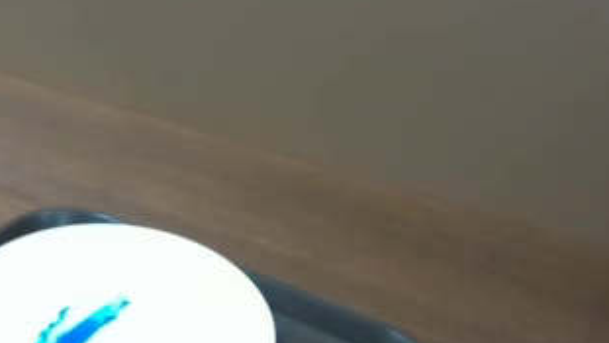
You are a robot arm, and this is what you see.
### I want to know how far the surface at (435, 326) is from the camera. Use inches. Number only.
17.6

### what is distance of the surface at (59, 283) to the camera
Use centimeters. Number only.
38.2

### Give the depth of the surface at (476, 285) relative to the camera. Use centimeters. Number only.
50.5

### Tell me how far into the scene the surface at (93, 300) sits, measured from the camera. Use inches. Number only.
14.9

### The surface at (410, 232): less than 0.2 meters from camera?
No

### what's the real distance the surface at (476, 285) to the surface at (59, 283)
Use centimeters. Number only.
30.5

